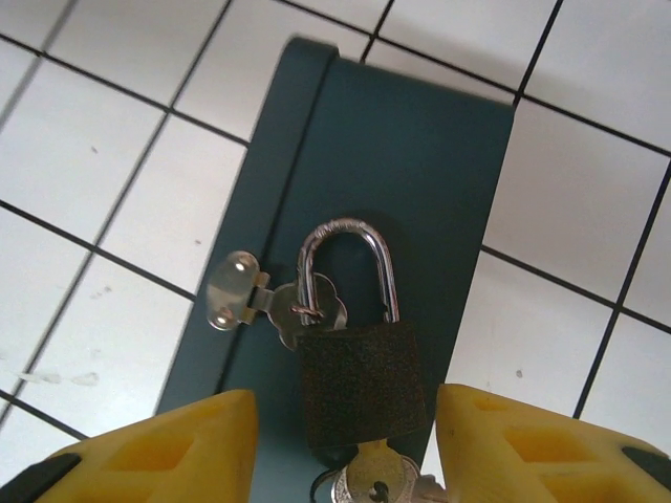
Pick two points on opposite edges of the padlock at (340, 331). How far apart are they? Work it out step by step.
Real size: about 2.9 cm
Opposite edges: (298, 338), (410, 322)
Apparent size = sqrt((410 - 298)^2 + (338 - 322)^2) = 113 px
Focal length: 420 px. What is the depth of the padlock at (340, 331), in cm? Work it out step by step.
Distance = focal length * real size / apparent size = 420 * 2.9 / 113 = 10.8 cm
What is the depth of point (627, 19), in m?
0.261
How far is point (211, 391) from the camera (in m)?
0.115
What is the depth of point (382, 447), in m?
0.108
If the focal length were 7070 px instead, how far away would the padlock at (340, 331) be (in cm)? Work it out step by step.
Distance = focal length * real size / apparent size = 7070 * 2.9 / 113 = 181.4 cm
